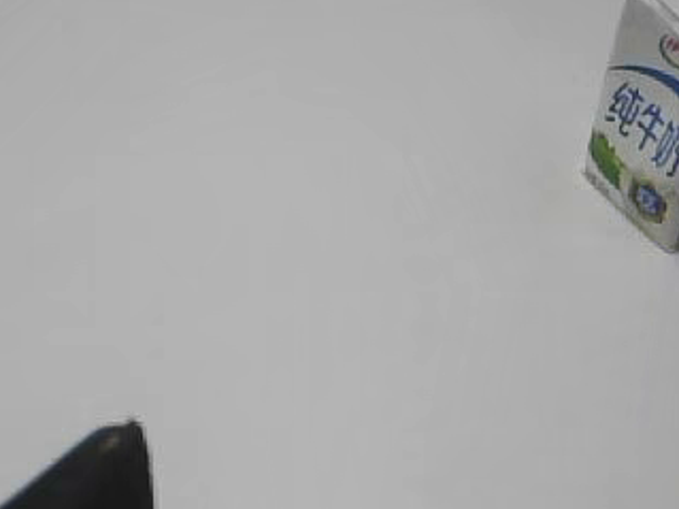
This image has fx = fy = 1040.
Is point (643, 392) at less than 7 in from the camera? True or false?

false

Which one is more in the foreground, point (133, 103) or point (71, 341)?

point (71, 341)

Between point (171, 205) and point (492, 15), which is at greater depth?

point (492, 15)

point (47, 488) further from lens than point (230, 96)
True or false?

false

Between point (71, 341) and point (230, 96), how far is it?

6.7 in

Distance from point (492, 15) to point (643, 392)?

10.6 in

